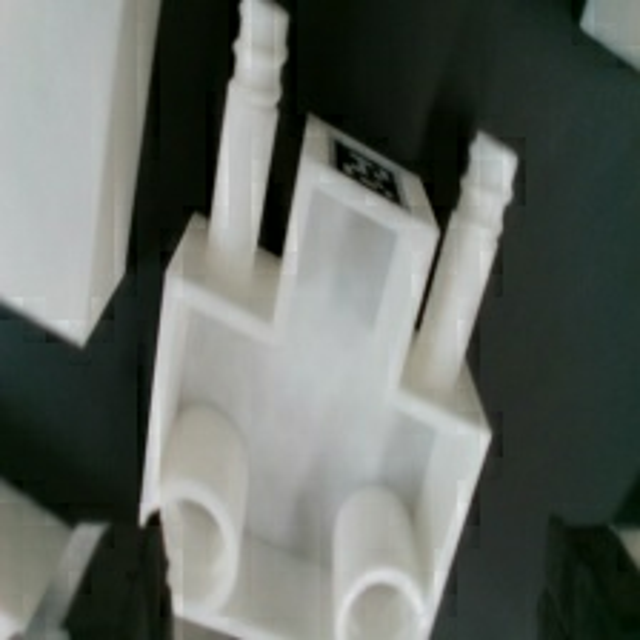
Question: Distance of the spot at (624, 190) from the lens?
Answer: 15.2 centimetres

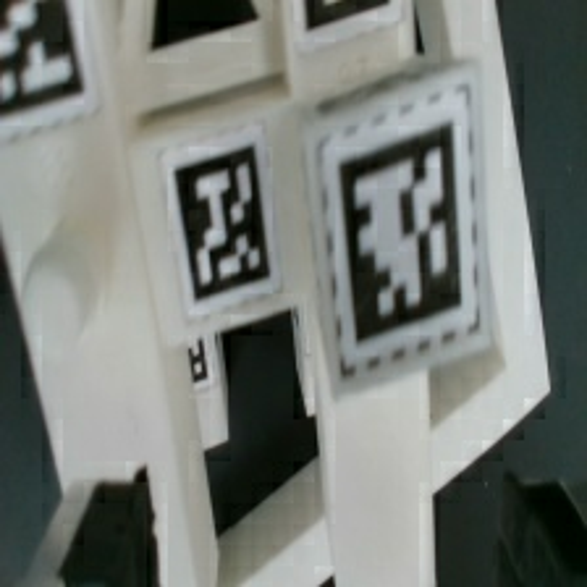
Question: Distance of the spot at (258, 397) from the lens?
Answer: 22.5 centimetres

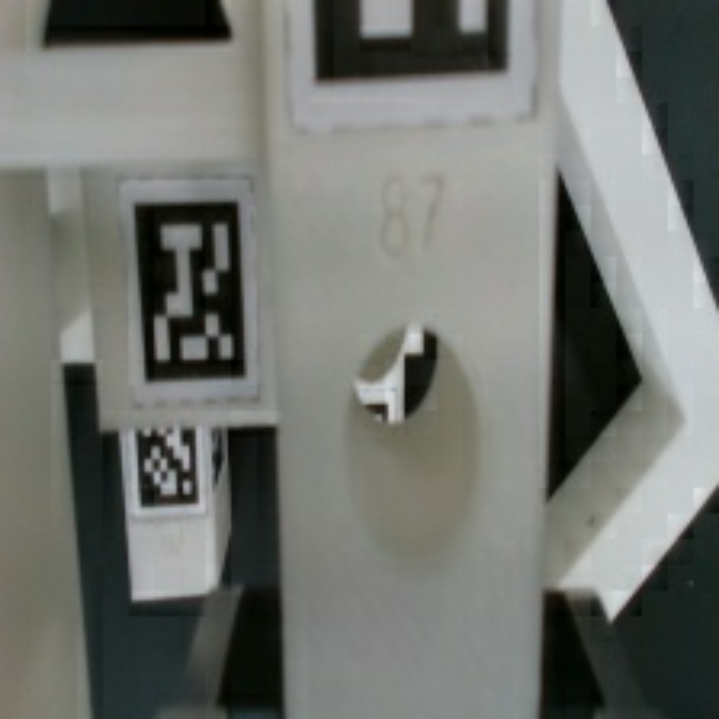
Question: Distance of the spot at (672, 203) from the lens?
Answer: 16.9 centimetres

